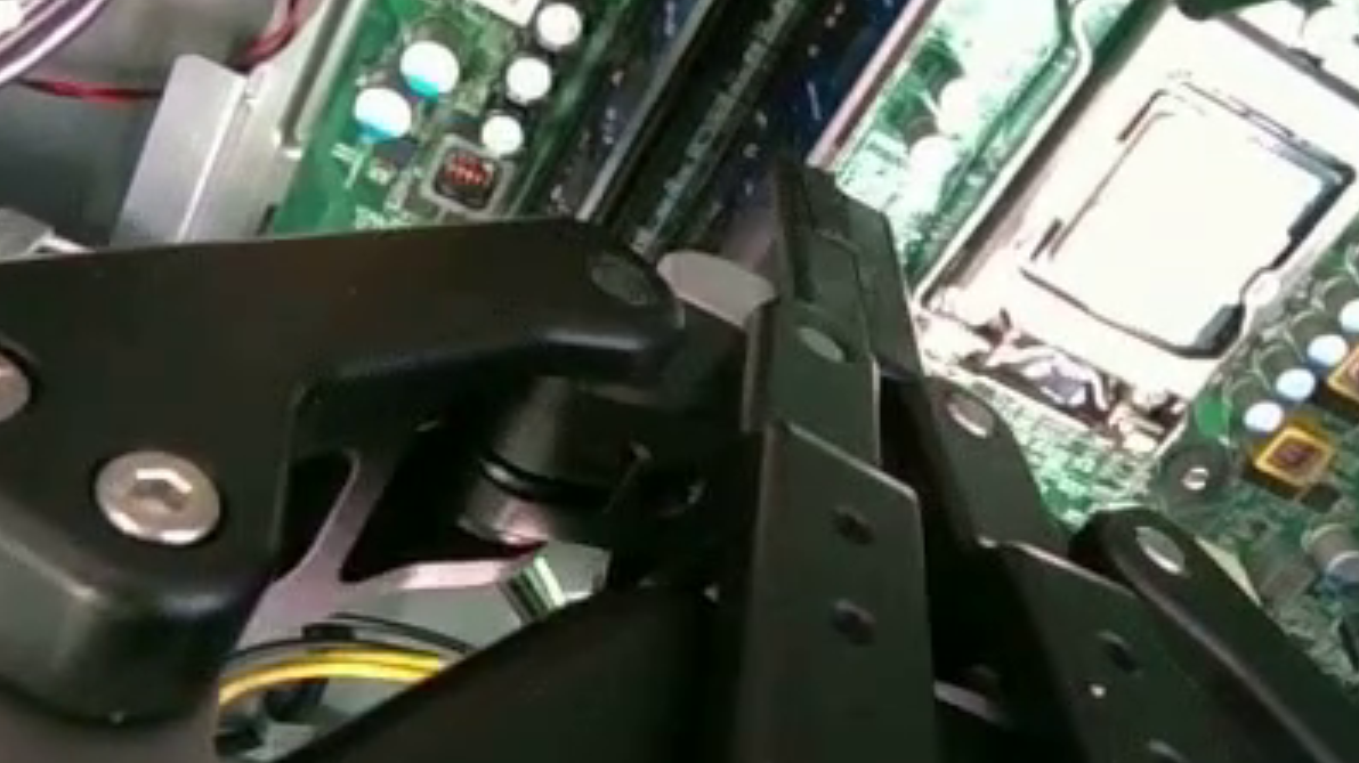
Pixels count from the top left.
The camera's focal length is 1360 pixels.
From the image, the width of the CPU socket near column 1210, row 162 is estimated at 2.2 inches.
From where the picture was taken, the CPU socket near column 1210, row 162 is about 7.7 inches away.
